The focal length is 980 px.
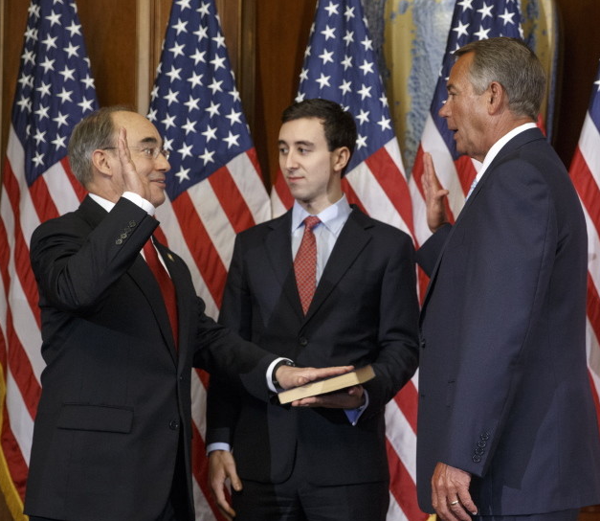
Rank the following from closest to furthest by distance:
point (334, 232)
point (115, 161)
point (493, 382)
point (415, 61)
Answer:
point (493, 382) < point (115, 161) < point (334, 232) < point (415, 61)

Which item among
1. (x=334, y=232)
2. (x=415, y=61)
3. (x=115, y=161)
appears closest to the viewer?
(x=115, y=161)

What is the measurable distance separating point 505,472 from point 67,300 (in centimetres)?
106

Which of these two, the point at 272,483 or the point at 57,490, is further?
the point at 272,483

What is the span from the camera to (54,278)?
7.64 ft

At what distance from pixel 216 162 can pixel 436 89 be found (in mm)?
873

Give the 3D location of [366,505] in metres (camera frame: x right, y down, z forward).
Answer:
(0.19, 0.70, 2.83)

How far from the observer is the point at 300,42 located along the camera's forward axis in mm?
4352

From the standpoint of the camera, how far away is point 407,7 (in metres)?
4.10

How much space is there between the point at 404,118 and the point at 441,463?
88.5 inches

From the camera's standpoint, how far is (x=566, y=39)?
13.8 feet

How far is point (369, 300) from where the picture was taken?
298 centimetres

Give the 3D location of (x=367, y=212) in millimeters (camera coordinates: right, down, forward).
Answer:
(253, -180, 3673)

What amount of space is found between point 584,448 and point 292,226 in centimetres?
132

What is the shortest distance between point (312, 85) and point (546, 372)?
1.96 meters

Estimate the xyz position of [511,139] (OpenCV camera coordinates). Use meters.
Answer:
(0.49, -0.28, 2.28)

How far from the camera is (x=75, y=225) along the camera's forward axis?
2.45 metres

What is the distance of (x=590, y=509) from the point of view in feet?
12.3

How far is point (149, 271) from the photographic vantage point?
2528 millimetres

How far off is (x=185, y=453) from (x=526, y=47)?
1311mm

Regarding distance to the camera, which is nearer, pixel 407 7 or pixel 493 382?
pixel 493 382

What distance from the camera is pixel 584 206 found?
11.4 ft

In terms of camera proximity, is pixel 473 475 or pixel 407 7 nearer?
pixel 473 475
